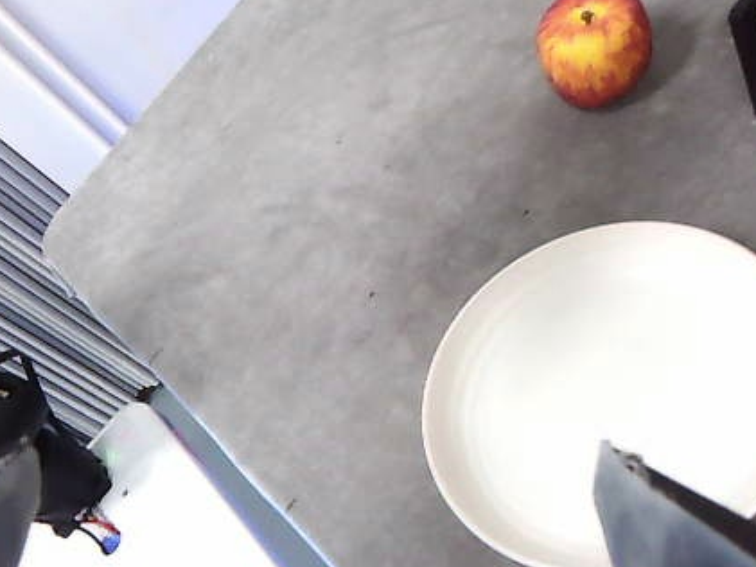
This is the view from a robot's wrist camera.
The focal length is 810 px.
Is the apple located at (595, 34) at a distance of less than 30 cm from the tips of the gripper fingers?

no

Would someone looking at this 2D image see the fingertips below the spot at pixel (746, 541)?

no

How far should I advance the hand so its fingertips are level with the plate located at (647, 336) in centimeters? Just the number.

29.0

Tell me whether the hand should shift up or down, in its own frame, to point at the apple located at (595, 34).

up

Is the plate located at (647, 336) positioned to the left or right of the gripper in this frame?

right

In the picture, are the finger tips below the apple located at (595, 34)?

yes

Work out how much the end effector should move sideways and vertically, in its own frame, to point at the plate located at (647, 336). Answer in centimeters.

right by 17.0 / down by 10.3

